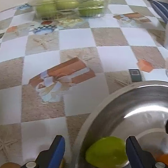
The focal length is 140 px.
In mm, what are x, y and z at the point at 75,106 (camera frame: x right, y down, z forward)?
(-12, 31, 191)

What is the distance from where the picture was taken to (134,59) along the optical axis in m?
0.236

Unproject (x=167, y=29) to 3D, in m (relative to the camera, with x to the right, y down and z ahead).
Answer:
(0.196, -0.138, 0.274)

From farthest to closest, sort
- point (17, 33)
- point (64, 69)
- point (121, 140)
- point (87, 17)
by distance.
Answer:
point (87, 17) > point (17, 33) > point (64, 69) > point (121, 140)

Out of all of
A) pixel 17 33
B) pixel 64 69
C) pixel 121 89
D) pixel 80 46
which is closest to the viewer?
pixel 121 89

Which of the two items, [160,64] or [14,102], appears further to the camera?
[160,64]

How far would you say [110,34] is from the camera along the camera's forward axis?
27.2 centimetres

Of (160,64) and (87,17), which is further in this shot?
(87,17)

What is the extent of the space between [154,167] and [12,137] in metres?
0.178

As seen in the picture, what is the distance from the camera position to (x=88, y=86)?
20.7cm

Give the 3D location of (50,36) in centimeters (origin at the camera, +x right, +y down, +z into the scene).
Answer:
(-6.9, -9.9, 26.7)

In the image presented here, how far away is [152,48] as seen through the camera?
0.257 m

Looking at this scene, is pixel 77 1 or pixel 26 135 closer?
pixel 26 135

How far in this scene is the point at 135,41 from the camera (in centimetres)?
26.5

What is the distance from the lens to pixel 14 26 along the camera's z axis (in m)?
0.298

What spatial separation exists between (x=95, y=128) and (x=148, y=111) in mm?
87

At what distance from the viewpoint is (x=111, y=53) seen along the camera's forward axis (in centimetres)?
24.1

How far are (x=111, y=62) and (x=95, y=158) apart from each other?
0.157 metres

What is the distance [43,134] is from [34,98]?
0.183ft

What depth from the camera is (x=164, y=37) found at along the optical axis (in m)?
0.281

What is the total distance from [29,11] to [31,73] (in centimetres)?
23.3

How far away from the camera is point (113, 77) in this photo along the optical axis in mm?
215

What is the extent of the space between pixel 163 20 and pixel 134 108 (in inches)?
12.34
